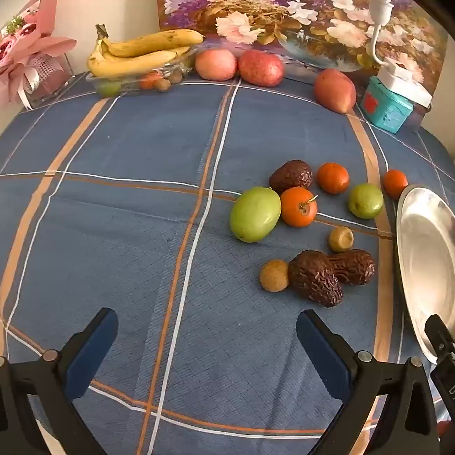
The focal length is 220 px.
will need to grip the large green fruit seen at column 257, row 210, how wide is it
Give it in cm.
3.7

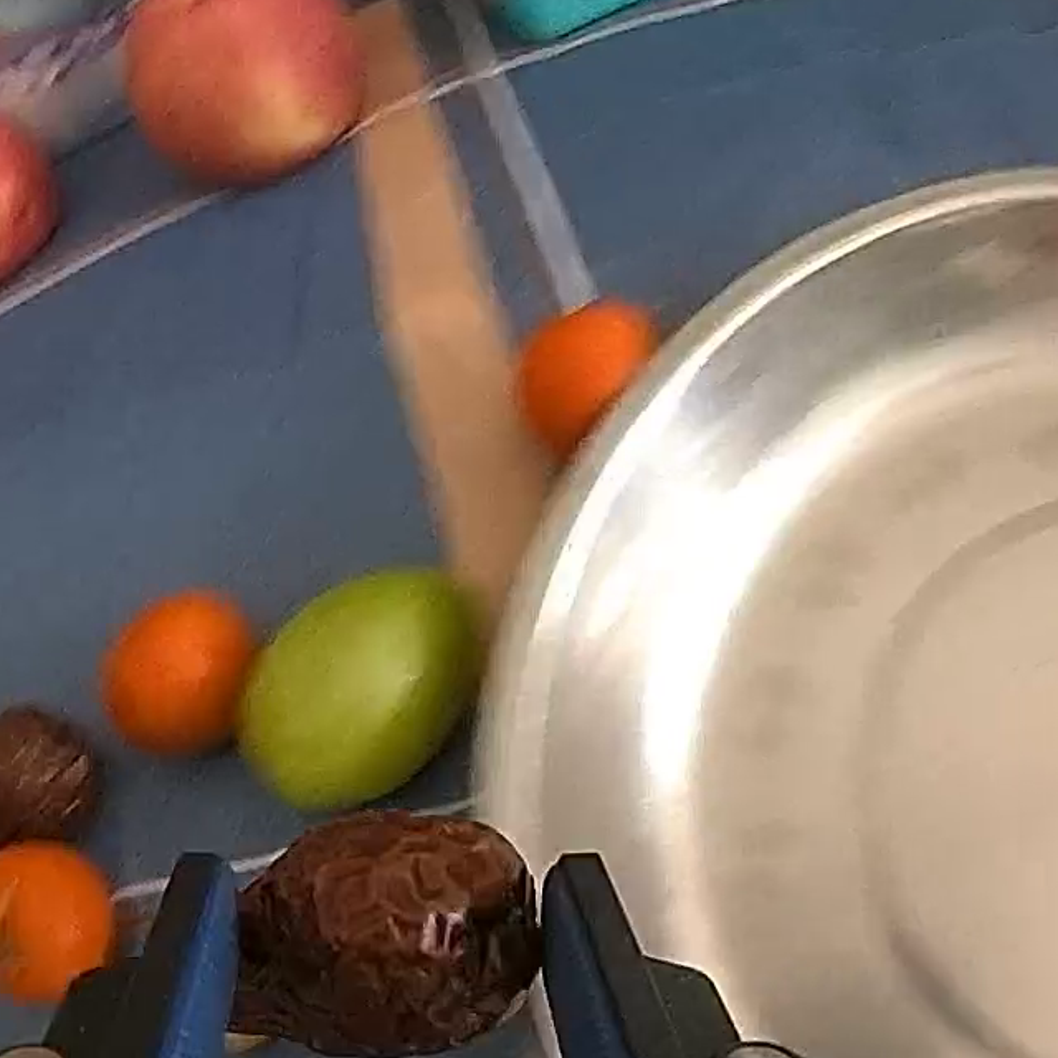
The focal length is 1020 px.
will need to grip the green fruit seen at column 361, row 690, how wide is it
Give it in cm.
5.2

